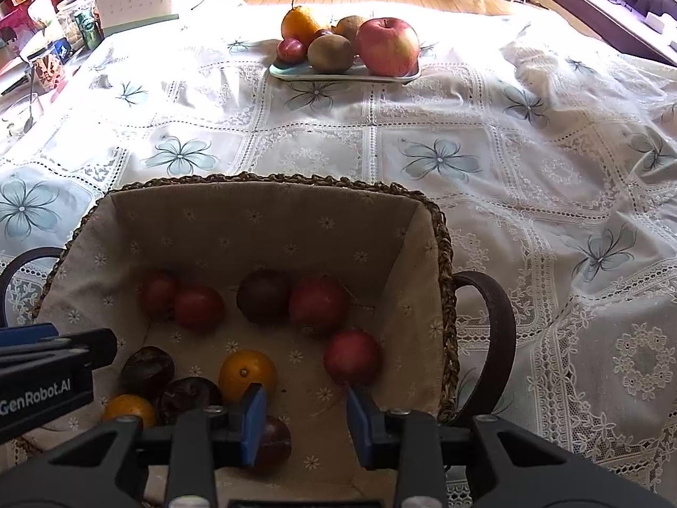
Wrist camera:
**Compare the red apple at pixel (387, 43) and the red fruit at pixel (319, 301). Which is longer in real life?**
the red apple

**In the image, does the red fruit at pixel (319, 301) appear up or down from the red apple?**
down

